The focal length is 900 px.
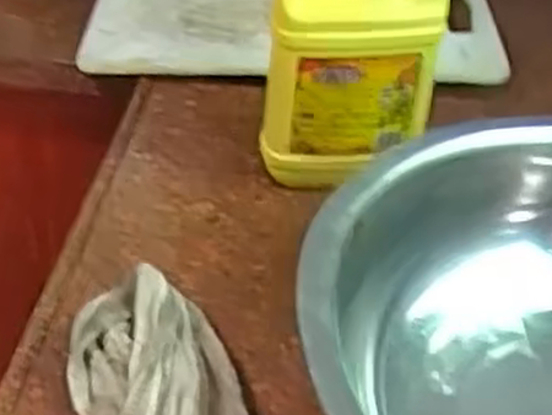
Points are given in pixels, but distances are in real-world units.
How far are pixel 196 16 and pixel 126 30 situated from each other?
0.235ft

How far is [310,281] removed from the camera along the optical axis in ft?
1.703

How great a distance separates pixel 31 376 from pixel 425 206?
281 mm

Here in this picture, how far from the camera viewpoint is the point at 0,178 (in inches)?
39.71

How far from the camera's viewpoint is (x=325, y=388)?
47.3 cm

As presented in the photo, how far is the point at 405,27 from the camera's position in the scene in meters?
0.660

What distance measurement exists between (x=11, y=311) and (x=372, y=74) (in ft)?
2.289

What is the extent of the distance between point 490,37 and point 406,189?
1.006ft

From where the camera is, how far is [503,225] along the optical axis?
0.638 meters

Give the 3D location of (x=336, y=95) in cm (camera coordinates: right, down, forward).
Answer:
(4.5, -8.5, 68.5)

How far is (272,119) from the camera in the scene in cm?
70.8

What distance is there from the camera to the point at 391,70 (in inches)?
26.74

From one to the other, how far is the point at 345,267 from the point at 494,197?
0.136 metres

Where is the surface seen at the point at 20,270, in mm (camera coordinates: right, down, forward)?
(-322, 81, 1124)

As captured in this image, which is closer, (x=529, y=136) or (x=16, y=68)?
(x=529, y=136)

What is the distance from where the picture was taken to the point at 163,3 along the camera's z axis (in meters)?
0.907

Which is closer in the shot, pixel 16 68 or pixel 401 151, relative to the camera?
pixel 401 151

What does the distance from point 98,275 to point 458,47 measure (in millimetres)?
407

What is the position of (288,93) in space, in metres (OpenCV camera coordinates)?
(0.009, -0.086, 0.684)

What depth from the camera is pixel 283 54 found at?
65.6 centimetres
